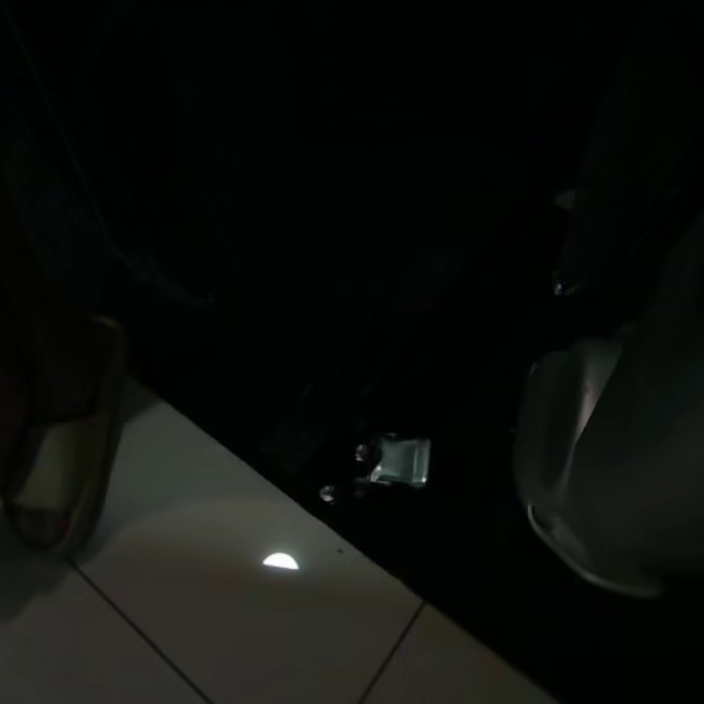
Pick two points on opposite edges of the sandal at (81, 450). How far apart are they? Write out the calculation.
Real span ≈ 19.1 cm
Endpoints: (30, 544), (124, 374)
Span in the image = √((124 − 30)² + (544 − 374)²) = 194 px
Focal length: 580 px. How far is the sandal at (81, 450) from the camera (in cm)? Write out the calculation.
Distance from the camera = focal length × real span ÷ span in the image = 580 × 19.1 ÷ 194 = 57.1 cm
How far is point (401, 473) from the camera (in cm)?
52.2
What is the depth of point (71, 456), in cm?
56.6
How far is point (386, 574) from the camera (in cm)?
51.5
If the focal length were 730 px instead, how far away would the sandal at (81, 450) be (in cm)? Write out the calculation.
Distance from the camera = focal length × real span ÷ span in the image = 730 × 19.1 ÷ 194 = 71.9 cm
